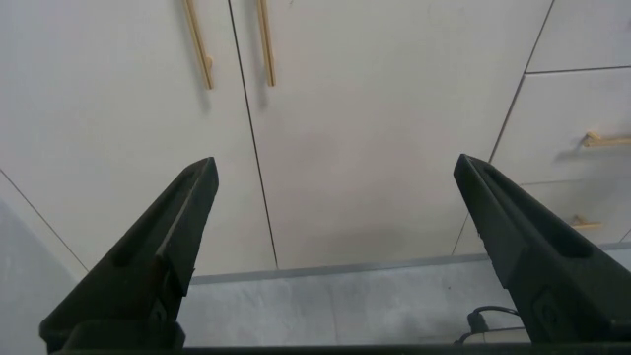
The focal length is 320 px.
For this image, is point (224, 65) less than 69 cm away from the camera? Yes
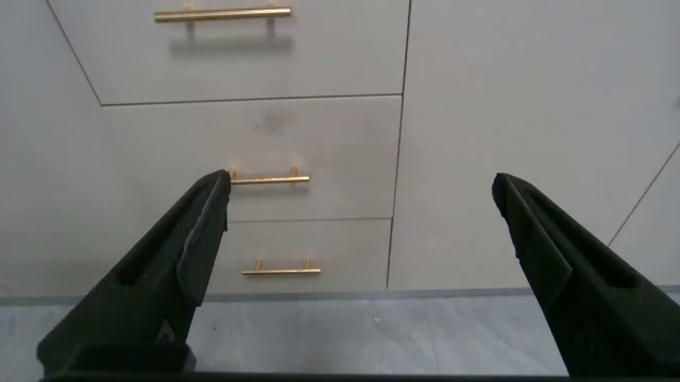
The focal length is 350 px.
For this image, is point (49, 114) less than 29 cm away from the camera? No
